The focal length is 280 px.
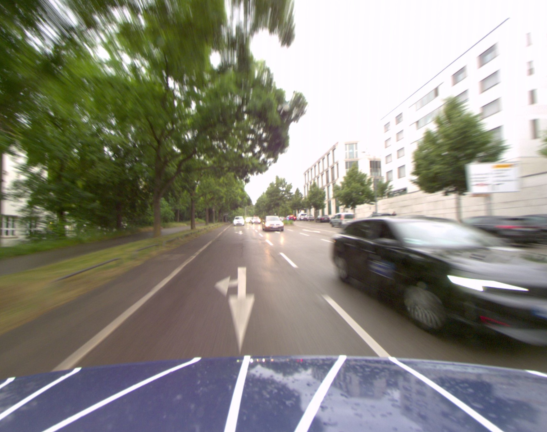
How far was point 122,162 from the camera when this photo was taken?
21769mm

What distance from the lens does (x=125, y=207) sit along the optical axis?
24.0m

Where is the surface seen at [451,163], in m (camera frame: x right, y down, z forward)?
(12.82, -3.86, 22.02)

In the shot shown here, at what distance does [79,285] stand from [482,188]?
892 inches

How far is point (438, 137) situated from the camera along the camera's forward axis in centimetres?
2229

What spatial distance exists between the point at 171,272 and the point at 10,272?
15.5 feet

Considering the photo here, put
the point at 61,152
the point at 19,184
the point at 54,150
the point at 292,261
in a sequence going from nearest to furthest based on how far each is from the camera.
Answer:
the point at 292,261 < the point at 54,150 < the point at 61,152 < the point at 19,184

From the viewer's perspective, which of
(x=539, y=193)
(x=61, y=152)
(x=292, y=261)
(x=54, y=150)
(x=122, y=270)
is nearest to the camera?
(x=122, y=270)

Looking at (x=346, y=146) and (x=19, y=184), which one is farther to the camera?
(x=346, y=146)

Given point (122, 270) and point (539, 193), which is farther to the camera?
point (539, 193)

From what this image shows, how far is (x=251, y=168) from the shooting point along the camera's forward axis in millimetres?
20263

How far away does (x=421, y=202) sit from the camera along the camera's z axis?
36.2 meters

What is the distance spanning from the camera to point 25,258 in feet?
33.8

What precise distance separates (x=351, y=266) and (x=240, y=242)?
11.4 m

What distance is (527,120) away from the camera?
97.3 ft

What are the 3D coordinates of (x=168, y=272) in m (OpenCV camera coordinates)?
(-3.14, 1.68, 8.06)

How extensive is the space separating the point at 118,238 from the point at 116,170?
4.72 m

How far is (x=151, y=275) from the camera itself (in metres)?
7.73

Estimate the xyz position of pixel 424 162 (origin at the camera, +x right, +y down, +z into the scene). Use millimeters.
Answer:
(10759, -3877, 21684)

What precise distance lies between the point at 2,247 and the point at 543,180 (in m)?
32.1

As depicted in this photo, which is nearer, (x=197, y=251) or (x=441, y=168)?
(x=197, y=251)

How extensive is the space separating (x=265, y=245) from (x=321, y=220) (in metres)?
38.9

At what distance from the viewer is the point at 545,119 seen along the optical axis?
2988cm
